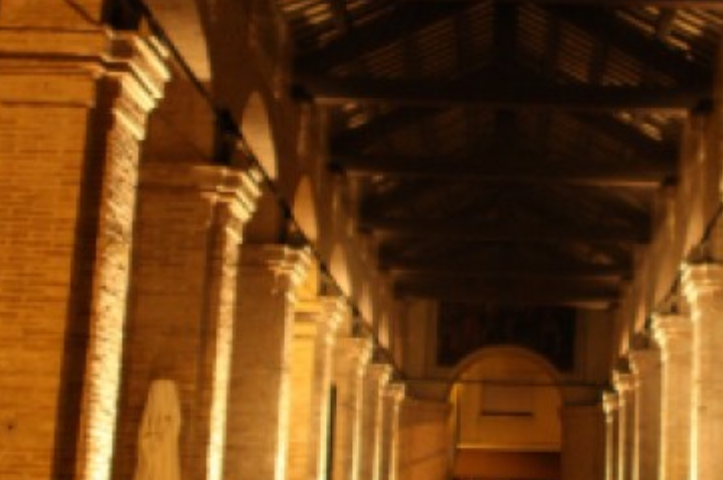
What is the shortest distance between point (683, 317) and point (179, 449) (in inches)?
338

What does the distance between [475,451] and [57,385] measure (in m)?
31.9

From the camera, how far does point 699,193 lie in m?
17.5

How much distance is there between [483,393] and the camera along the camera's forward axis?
40.7 metres

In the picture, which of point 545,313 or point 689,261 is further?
point 545,313

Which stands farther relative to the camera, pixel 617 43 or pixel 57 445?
pixel 617 43

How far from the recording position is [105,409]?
9.90 metres

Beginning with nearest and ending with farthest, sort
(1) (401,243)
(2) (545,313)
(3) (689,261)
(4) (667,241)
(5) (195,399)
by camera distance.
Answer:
(5) (195,399)
(3) (689,261)
(4) (667,241)
(1) (401,243)
(2) (545,313)

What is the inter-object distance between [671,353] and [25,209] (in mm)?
11618

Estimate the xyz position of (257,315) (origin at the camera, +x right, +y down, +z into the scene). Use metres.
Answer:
(-1.07, 0.78, 16.24)

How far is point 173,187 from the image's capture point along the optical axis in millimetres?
13529

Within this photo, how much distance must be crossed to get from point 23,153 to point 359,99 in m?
8.42

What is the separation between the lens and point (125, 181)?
10105 mm

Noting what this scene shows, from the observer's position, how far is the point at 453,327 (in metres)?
36.3

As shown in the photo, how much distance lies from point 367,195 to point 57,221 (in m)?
16.1

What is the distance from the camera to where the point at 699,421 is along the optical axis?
15388 millimetres

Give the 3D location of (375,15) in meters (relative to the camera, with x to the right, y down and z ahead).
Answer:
(0.17, -2.64, 18.23)

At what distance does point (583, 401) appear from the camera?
3542cm

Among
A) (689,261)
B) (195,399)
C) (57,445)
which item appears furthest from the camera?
(689,261)

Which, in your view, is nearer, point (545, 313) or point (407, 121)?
point (407, 121)

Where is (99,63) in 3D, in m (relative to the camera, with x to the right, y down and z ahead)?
(-1.62, -1.10, 9.75)

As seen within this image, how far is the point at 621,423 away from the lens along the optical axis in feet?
90.9

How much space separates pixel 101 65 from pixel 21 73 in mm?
489
